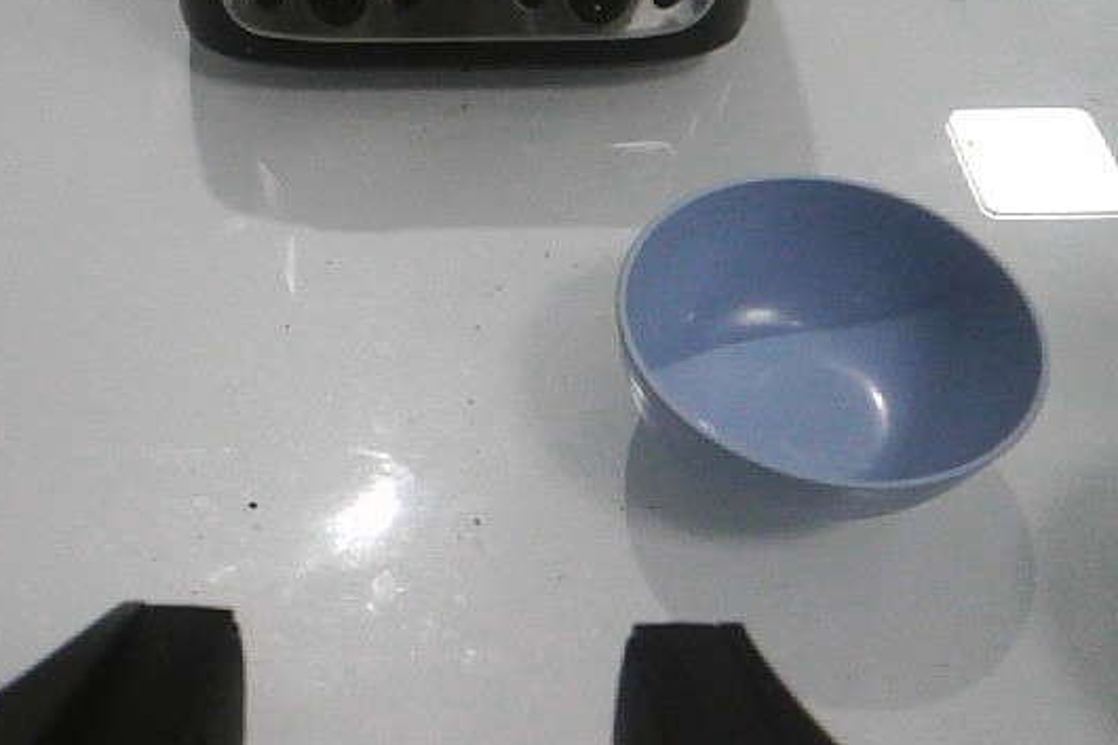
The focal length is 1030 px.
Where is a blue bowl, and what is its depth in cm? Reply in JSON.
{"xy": [834, 336], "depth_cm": 39.4}
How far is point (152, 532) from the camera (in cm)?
35.6
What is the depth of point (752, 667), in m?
0.102
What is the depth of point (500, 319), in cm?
41.2
